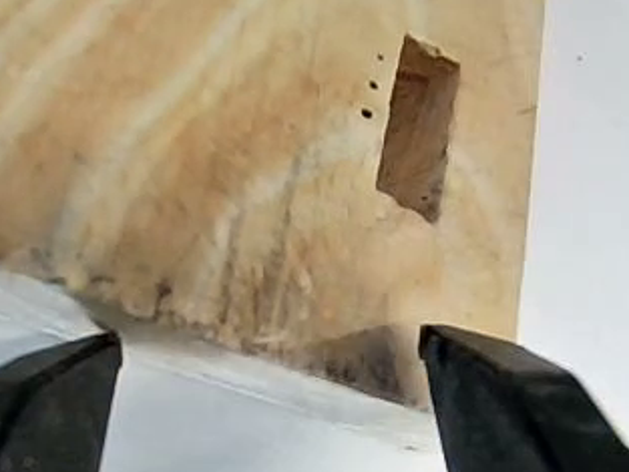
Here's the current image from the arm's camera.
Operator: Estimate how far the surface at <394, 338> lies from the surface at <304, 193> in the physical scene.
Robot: Approximately 0.029m.
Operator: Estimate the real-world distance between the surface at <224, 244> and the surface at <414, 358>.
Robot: ~0.037m
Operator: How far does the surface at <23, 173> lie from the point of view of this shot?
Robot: Depth: 0.083m.
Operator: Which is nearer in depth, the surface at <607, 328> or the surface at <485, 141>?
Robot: The surface at <485, 141> sits closer.
